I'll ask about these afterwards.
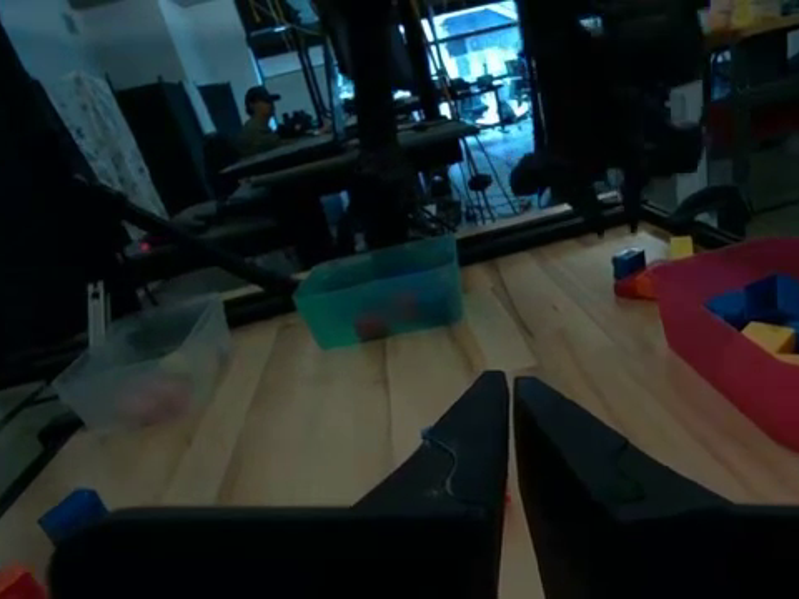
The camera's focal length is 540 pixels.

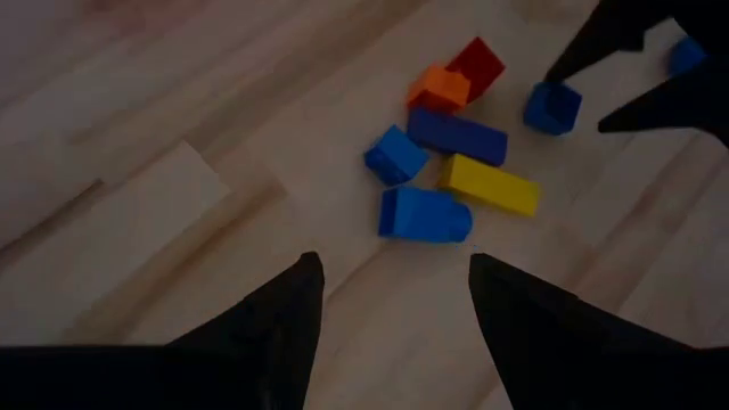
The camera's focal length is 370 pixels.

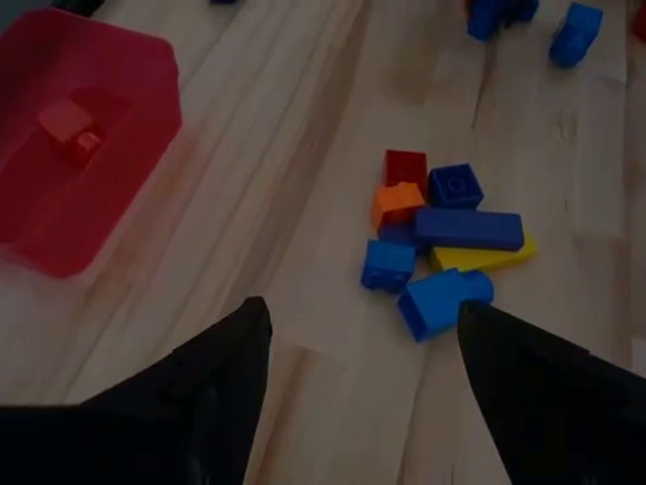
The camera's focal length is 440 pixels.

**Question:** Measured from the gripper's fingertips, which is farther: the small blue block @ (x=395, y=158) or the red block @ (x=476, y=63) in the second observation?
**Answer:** The red block.

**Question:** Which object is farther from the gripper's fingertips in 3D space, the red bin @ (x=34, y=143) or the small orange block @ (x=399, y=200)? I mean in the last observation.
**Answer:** The red bin.

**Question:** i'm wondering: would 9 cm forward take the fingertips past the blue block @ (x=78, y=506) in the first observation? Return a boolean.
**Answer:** False

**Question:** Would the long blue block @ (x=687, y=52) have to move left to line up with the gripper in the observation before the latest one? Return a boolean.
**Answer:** True

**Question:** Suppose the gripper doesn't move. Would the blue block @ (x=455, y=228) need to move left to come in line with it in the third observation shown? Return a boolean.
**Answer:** True

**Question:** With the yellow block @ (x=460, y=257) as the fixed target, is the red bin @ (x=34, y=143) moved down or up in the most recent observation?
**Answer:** Down.

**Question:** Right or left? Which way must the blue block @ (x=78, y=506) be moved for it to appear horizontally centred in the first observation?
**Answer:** Right.

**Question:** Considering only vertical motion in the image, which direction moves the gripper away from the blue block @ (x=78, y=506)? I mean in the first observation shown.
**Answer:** Up.

